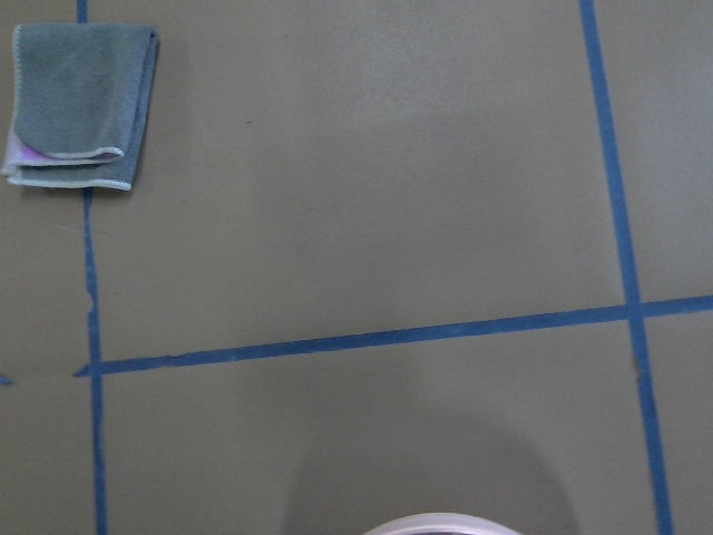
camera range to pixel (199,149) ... 41.0cm.
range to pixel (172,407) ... 39.5cm.
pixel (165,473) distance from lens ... 39.1cm.
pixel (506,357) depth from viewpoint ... 36.5cm.
